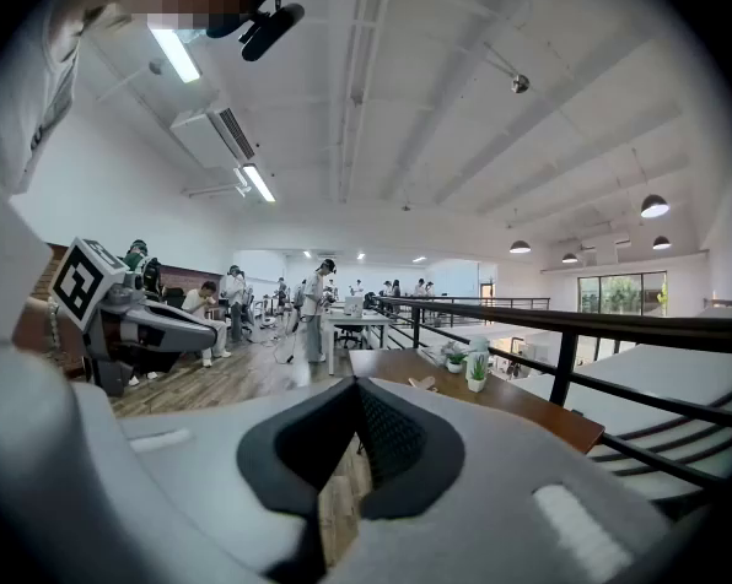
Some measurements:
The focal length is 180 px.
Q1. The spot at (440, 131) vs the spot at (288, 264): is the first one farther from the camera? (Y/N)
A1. N

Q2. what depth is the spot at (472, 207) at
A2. about 4.46m

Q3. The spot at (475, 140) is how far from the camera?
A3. about 2.37m

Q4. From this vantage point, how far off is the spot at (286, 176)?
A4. about 3.21m

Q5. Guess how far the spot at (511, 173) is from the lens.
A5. about 2.88m

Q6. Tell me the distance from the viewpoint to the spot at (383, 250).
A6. about 4.83m

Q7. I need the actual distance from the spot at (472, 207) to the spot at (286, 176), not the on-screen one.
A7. about 4.65m

